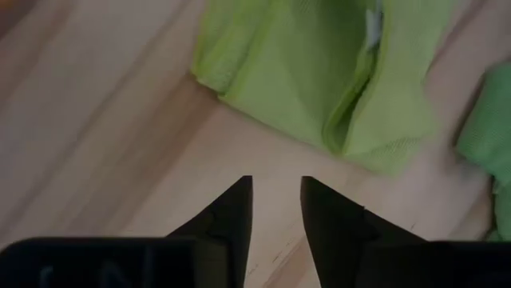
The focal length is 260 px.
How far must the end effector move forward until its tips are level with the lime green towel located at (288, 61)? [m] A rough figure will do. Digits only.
0.07
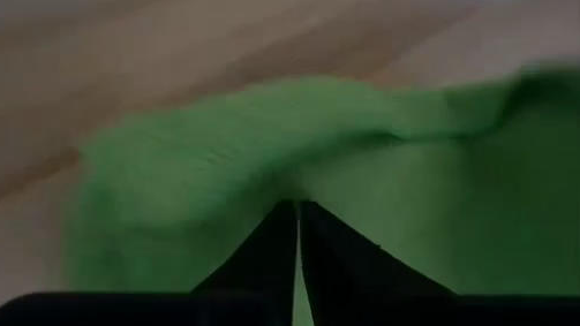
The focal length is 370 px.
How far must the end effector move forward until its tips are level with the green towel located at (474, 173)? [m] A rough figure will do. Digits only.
0.04
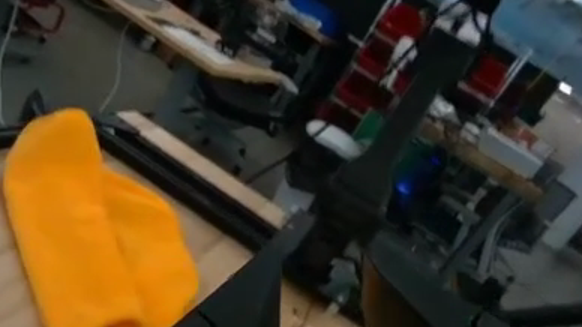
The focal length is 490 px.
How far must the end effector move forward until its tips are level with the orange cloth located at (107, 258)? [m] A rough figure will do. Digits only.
0.29
